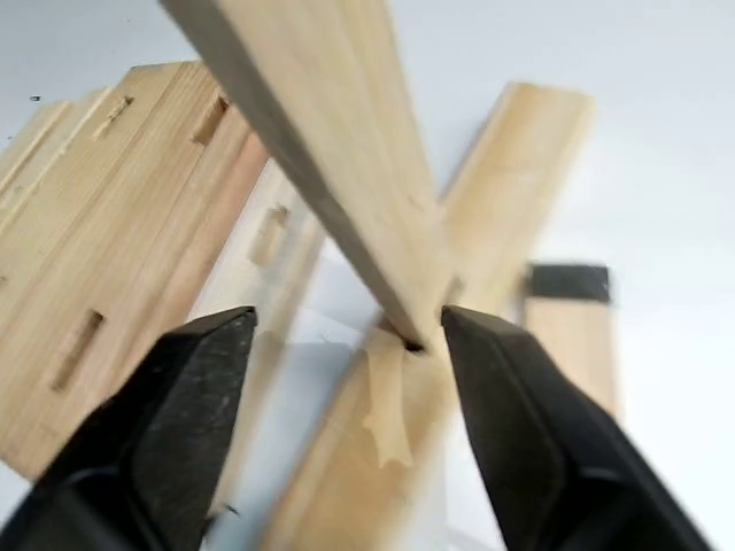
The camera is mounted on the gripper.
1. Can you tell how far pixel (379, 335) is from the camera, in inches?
about 5.2 inches
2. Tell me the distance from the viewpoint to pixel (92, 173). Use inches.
about 8.3 inches
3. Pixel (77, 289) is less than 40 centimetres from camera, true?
yes
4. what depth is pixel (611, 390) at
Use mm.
about 108 millimetres
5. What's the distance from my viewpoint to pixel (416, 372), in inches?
about 4.7 inches
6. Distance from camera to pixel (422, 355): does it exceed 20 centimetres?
no
